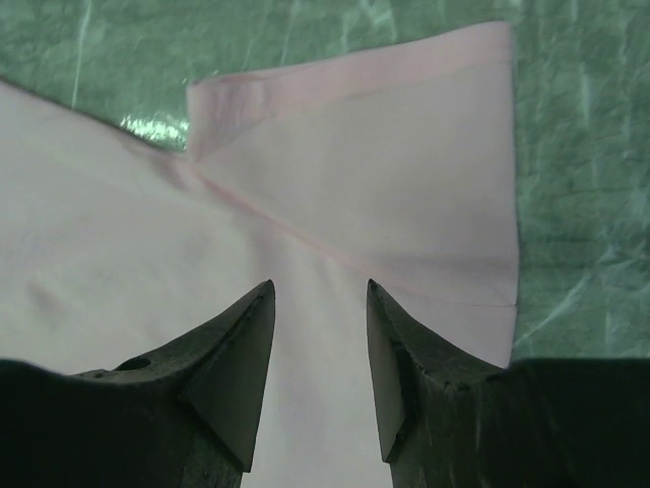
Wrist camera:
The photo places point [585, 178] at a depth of 18.2cm.
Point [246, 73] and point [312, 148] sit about 5.1cm from each other.
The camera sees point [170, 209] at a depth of 23.0cm.
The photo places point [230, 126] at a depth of 21.1cm.
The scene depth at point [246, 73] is 20.3cm.
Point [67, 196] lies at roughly 24.3cm from the camera.
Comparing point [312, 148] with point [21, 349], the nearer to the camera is point [312, 148].
